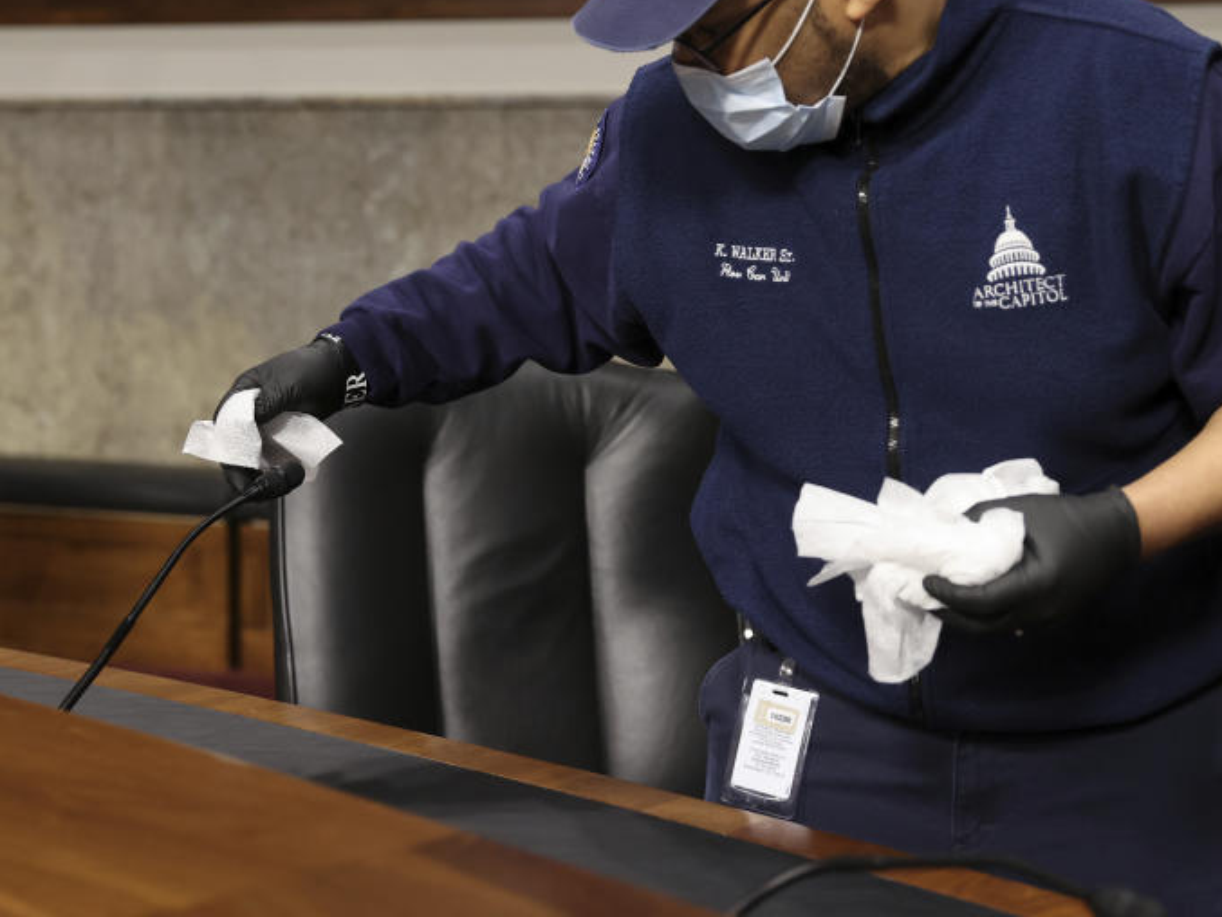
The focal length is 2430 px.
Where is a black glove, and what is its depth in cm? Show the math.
Position in the image: (1047, 562)
Edges: (943, 621), (1134, 511)
Size in pixels = sqrt((1134 - 943)**2 + (621 - 511)**2) = 220 px
Physical size ~ 13.7 cm
Depth = focal length * physical size / size in pixels = 2430 * 13.7 / 220 = 151.3 cm
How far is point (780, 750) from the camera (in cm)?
173.1
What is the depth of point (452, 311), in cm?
186.9
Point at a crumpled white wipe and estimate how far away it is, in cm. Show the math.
Position in the image: (914, 551)
Edges: (813, 583), (1047, 477)
Size in pixels = sqrt((1047 - 813)**2 + (583 - 477)**2) = 257 px
Physical size ~ 16.4 cm
Depth = focal length * physical size / size in pixels = 2430 * 16.4 / 257 = 155.1 cm
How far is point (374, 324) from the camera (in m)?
1.841
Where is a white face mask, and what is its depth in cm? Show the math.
Position in the image: (766, 98)
Edges: (697, 112), (845, 76)
Size in pixels = sqrt((845 - 697)**2 + (112 - 76)**2) = 152 px
Physical size ~ 10.8 cm
Depth = focal length * physical size / size in pixels = 2430 * 10.8 / 152 = 172.7 cm
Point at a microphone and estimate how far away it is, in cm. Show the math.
Position in the image: (249, 495)
Edges: (58, 708), (287, 461)
Size in pixels = sqrt((287 - 58)**2 + (708 - 461)**2) = 337 px
Physical size ~ 24.2 cm
Depth = focal length * physical size / size in pixels = 2430 * 24.2 / 337 = 174.5 cm
